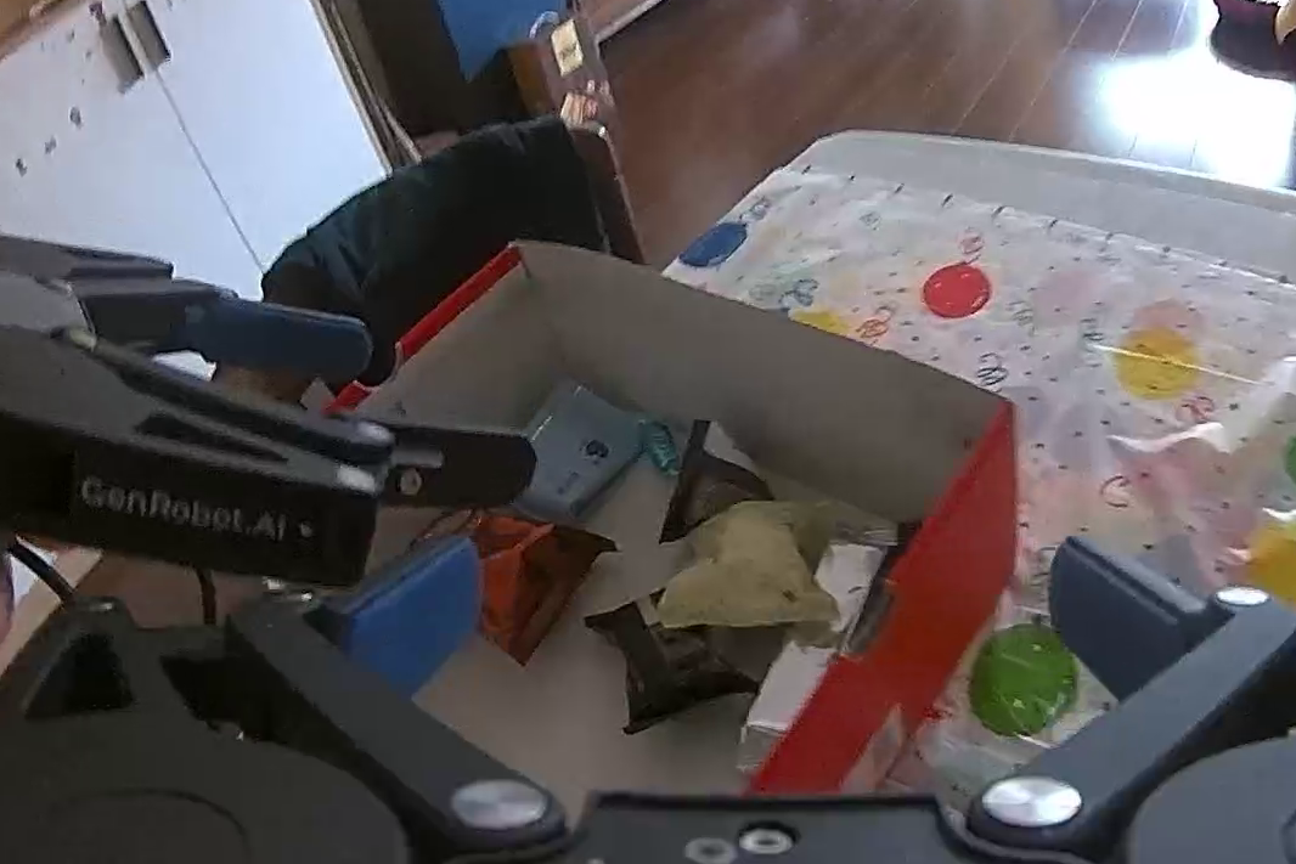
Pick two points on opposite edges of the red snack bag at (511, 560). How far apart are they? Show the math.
Physical size ≈ 5.8 cm
Edge pixels: (468, 527), (568, 605)
Apparent size = √((568 - 468)² + (605 - 527)²) = 127 px
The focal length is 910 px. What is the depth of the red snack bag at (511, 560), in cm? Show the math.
Distance from the camera = focal length · physical size / apparent size = 910 · 5.8 / 127 = 41.6 cm
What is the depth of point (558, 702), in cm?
36.7
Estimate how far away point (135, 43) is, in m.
1.423
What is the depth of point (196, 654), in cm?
7.3
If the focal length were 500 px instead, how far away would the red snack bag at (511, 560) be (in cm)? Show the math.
Distance from the camera = focal length · physical size / apparent size = 500 · 5.8 / 127 = 22.8 cm
